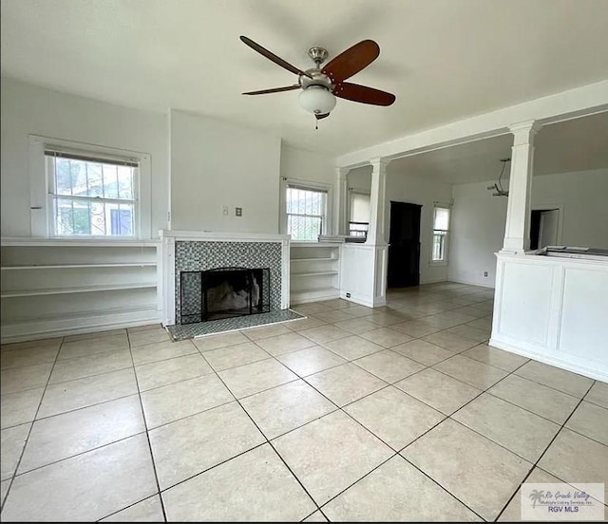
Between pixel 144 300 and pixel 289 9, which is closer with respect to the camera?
pixel 289 9

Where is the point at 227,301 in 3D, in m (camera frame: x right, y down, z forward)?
(-1.09, 0.56, 4.36)

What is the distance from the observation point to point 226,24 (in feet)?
7.14

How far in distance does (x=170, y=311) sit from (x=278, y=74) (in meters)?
2.87

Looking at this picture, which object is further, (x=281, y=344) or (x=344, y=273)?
(x=344, y=273)

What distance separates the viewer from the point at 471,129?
3639mm

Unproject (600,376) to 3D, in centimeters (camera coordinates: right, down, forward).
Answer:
(260, 100, 268)

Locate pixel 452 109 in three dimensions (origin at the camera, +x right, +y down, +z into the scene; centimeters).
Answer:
(165, -170, 341)

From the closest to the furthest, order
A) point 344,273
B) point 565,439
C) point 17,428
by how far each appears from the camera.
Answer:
point 17,428
point 565,439
point 344,273

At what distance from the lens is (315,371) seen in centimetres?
265

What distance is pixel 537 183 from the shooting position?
6.54 m

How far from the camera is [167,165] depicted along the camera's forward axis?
394 cm

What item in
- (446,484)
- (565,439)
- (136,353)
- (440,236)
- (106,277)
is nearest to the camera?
(446,484)

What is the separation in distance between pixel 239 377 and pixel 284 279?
86.9 inches

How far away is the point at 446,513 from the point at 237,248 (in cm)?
345

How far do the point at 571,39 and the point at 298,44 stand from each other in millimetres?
1954

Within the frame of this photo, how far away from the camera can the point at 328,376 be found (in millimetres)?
2568

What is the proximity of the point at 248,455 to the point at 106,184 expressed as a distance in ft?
11.4

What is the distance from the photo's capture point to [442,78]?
2764 millimetres

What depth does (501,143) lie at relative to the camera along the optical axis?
14.4ft

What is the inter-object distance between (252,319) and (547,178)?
671cm

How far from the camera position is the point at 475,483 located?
1547 mm

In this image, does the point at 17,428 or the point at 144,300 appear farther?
the point at 144,300
